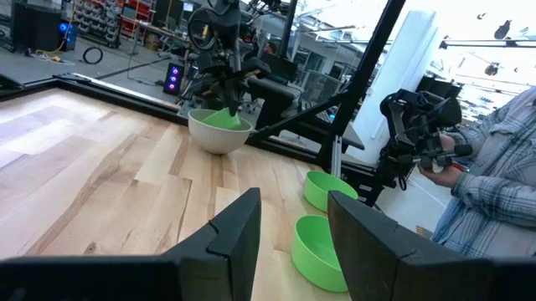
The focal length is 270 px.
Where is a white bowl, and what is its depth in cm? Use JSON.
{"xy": [219, 140], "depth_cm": 57.2}
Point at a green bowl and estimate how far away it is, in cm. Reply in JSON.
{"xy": [328, 183], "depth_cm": 61.9}
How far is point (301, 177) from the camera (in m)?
0.71
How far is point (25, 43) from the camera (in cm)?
288.7
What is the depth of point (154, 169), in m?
0.48
